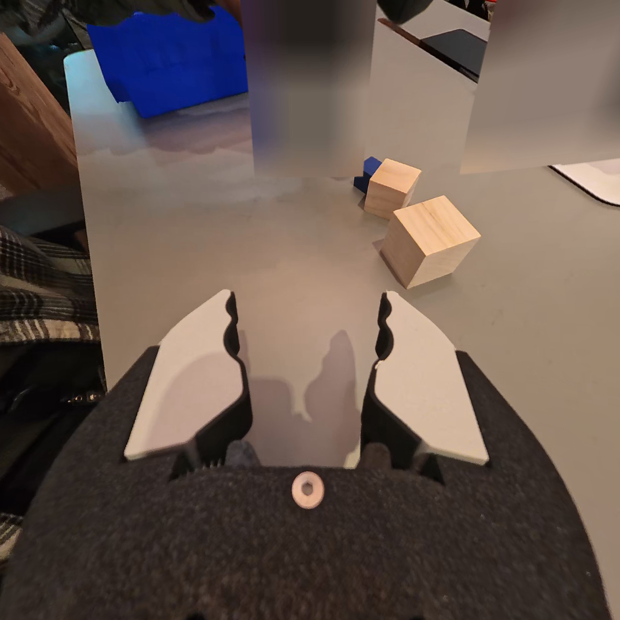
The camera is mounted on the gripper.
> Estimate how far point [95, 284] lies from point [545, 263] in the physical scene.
Taking depth into account, point [545, 263] and point [95, 284] are 438 mm apart.
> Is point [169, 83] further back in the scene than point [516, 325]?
yes
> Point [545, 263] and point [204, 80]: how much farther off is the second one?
Measured from the camera, point [204, 80] sits behind point [545, 263] by 122 mm.
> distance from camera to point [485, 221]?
The range from the camera to point [485, 221] is 277 mm.
